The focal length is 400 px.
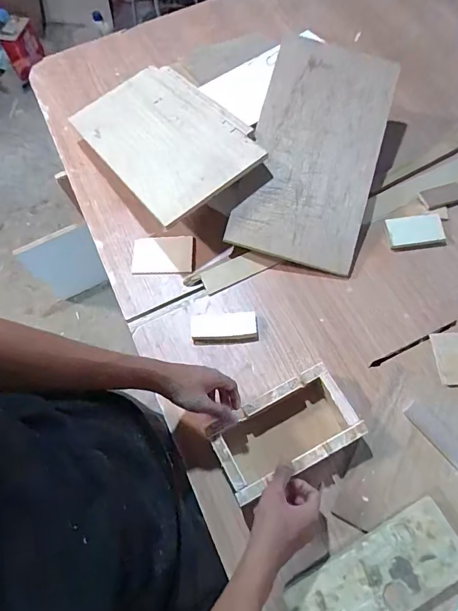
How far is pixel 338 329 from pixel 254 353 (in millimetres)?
150

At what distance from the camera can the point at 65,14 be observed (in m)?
2.044

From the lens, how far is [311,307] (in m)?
0.694

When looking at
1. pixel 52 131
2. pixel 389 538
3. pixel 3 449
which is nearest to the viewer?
pixel 3 449

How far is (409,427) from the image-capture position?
0.596m

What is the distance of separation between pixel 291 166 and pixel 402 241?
0.790 ft

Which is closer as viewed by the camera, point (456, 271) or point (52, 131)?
point (456, 271)

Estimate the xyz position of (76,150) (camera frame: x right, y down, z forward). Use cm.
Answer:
(-33.6, -34.1, 87.2)

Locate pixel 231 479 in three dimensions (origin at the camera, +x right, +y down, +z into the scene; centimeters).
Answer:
(0.3, 24.1, 54.6)

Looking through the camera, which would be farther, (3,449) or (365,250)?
(365,250)

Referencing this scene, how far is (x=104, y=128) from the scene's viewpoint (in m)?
0.813

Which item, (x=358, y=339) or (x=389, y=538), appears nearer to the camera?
(x=389, y=538)

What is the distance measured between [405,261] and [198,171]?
407 mm

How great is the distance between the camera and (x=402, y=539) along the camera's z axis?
0.525 metres

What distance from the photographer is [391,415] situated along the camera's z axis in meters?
0.605

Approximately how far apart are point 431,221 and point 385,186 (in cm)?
11.4

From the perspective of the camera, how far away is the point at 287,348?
0.670 meters

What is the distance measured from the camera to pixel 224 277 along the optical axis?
2.352ft

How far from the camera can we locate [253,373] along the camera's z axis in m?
0.659

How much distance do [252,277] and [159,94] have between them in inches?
16.74

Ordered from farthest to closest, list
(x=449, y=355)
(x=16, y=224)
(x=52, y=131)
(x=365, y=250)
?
(x=16, y=224)
(x=52, y=131)
(x=365, y=250)
(x=449, y=355)

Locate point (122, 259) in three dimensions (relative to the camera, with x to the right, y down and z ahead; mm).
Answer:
(-202, -88, 749)

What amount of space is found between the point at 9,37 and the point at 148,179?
1763mm
